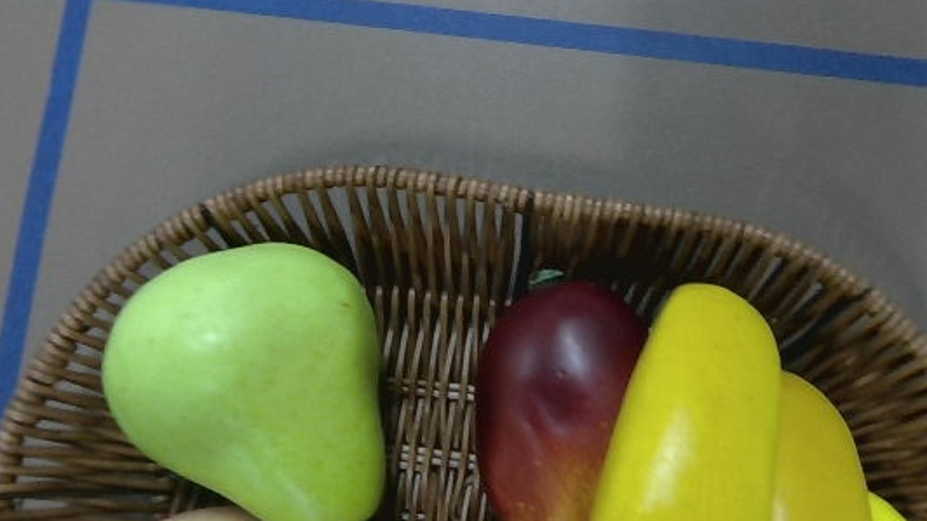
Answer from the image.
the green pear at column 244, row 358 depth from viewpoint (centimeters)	20.7
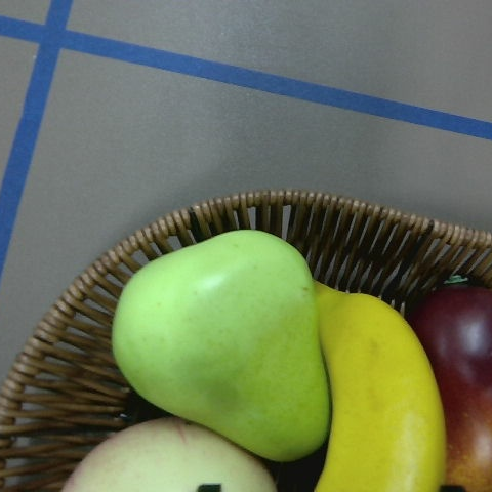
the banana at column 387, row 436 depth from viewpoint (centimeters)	13.4
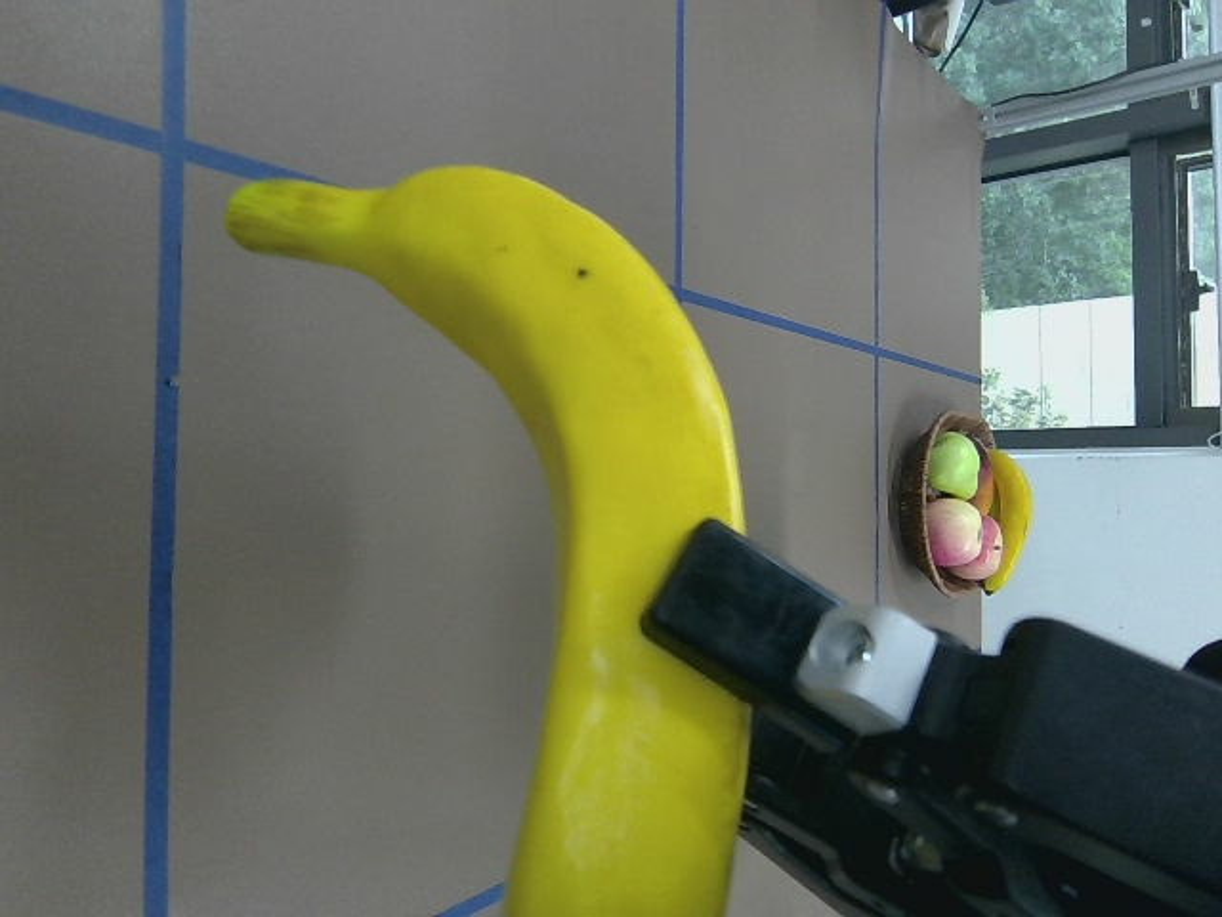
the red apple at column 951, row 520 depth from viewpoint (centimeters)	102.5
